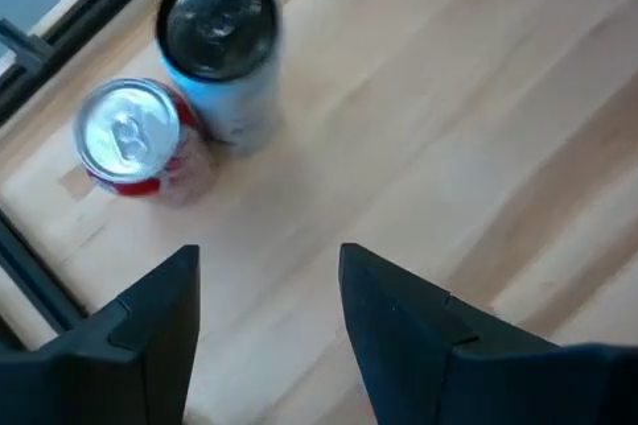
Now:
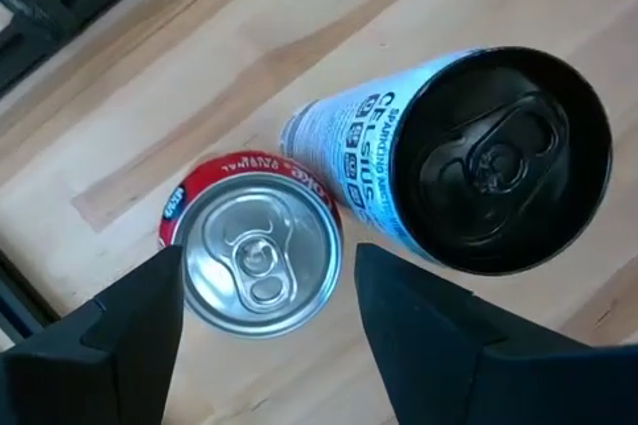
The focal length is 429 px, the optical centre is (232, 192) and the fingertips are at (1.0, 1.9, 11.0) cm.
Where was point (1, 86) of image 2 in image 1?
[10, 104]
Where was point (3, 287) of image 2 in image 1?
[13, 247]
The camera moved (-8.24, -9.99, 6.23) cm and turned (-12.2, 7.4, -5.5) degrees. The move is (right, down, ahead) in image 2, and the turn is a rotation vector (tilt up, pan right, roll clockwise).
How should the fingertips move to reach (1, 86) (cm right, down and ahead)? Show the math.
Same point in image 1: (10, 104)
Lens distortion: small
With the camera's turn undone = (10, 104) rotated by (12.2, -7.4, 5.5) degrees = (-72, -38)
Parallax in y = -38 - 86 = -124 px
Pixels from centre = -38 - 192 = -230 px
Depth = (focal length * move down - pixels from centre * move ahead) / parallax = (429 * (-9.99) - (-230) * 6.23) / (-124) = (-4285.71 - (-1432.9)) / (-124) = -2852.81 / (-124) = 23.0 cm
Right of the camera ≈ -12.5 cm
Down from the camera ≈ -5.8 cm
From the fingertips = (right, down, depth) - fingertips = (-12.5, -5.8, 23.0) - (1.0, 1.9, 11.0) = (-13.5, -7.7, 12.0) cm
If I closed now, would that point be between the fingertips? no
